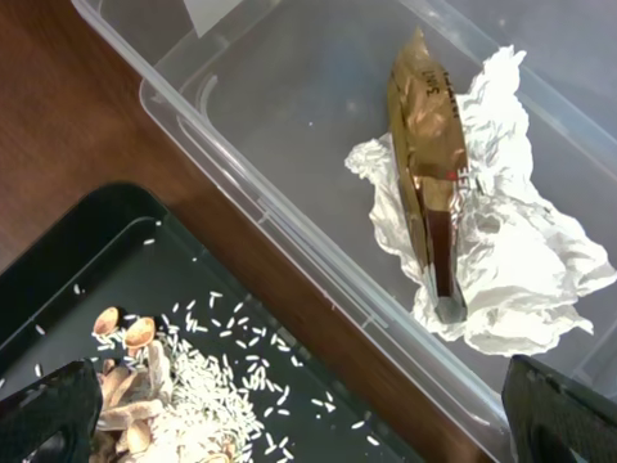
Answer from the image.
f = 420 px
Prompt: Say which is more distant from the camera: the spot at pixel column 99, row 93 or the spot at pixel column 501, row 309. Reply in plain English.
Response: Of the spot at pixel column 99, row 93 and the spot at pixel column 501, row 309, the one sitting further away is the spot at pixel column 99, row 93.

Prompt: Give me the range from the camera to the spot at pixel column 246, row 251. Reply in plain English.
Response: The distance between the lens and the spot at pixel column 246, row 251 is 25.1 centimeters.

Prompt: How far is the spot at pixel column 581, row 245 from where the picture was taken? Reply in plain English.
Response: Measured from the camera, the spot at pixel column 581, row 245 is 23.8 centimeters away.

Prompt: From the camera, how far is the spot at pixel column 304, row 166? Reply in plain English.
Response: Seen from the camera, the spot at pixel column 304, row 166 lies at a depth of 26.0 centimeters.

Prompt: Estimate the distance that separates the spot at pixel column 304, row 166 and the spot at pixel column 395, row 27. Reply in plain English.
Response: Straight-line distance, the spot at pixel column 304, row 166 to the spot at pixel column 395, row 27: 11.8 centimeters.

